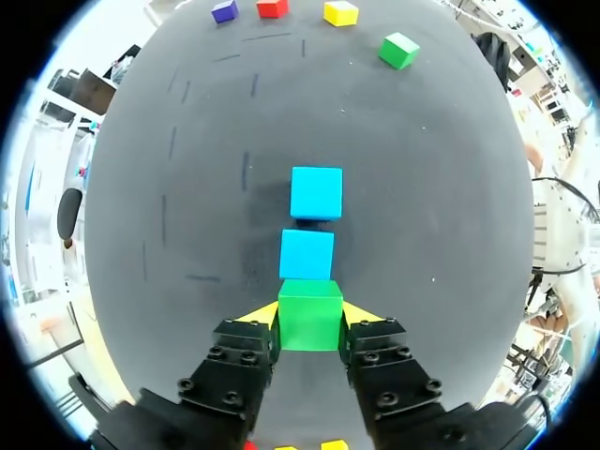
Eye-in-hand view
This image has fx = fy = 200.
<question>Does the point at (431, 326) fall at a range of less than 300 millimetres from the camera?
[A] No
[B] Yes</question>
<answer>B</answer>
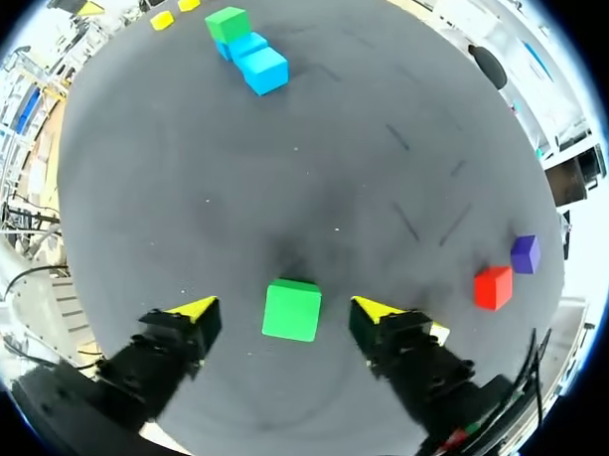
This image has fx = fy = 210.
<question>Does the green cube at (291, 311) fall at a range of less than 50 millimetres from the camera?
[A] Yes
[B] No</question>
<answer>B</answer>
